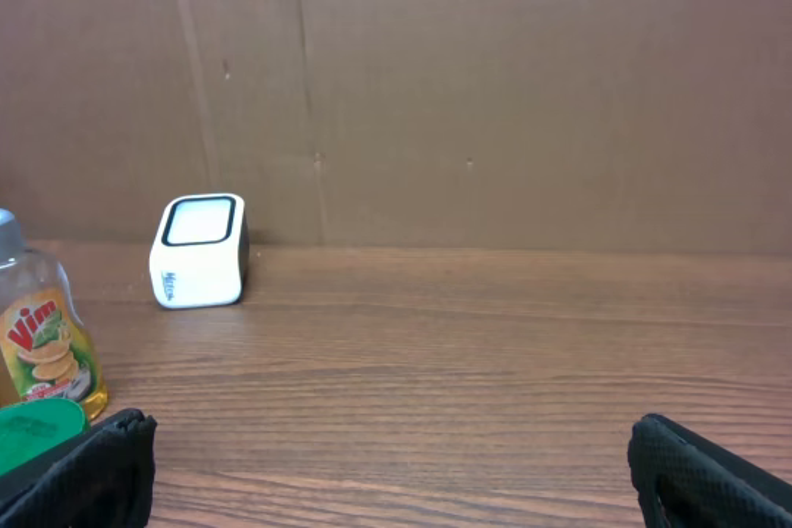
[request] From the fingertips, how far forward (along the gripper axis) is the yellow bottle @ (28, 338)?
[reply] Roughly 18.4 centimeters.
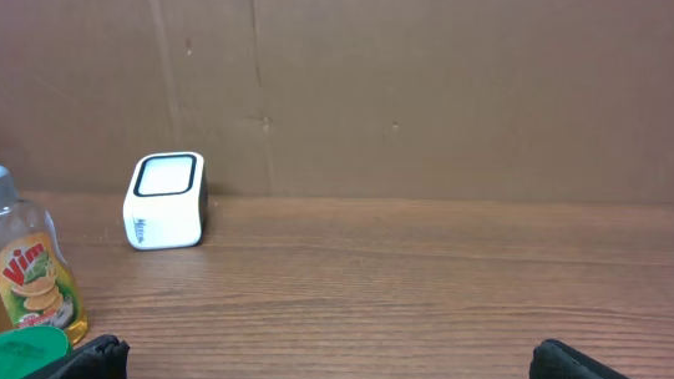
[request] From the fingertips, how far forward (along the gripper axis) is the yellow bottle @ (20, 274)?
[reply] Roughly 18.4 centimeters.
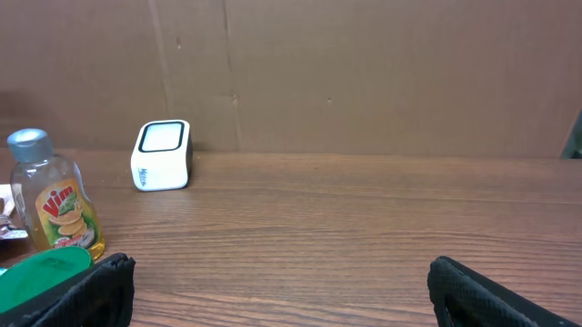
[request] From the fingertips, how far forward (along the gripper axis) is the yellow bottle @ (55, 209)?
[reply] Roughly 18.4 centimeters.
